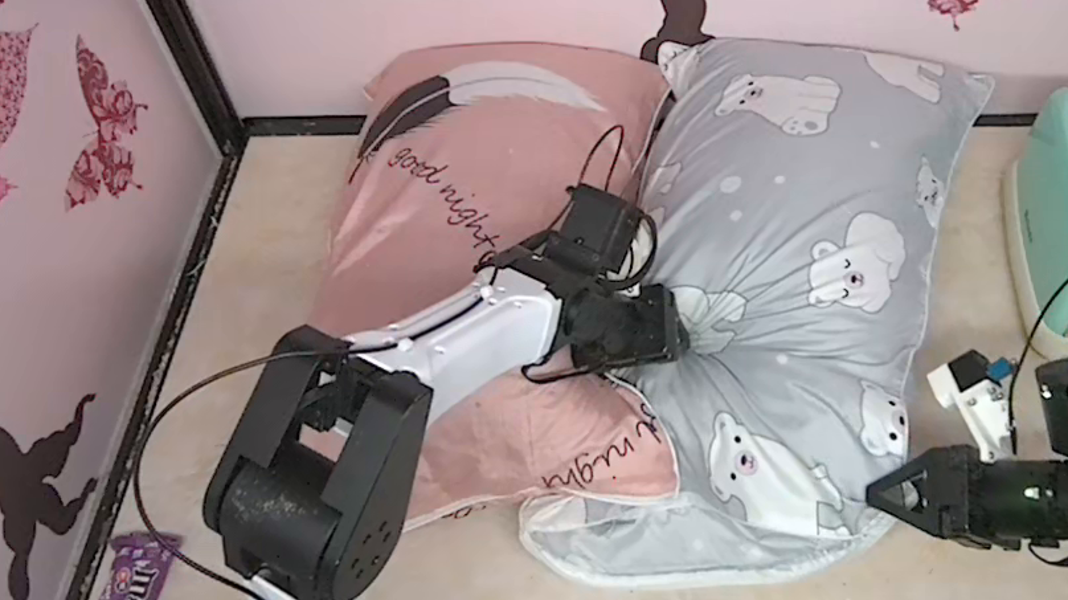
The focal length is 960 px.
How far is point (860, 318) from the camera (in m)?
0.865
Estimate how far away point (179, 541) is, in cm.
89.3
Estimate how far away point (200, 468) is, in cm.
94.4
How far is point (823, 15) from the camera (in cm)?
118.3
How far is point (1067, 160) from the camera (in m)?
0.963
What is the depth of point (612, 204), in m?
0.776
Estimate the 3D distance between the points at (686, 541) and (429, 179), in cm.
43.5
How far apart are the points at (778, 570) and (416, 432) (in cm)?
45.5
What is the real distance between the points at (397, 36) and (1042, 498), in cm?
95.9
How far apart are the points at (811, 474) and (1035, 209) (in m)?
0.463
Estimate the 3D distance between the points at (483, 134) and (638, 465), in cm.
40.1
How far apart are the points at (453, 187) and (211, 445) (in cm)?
35.4
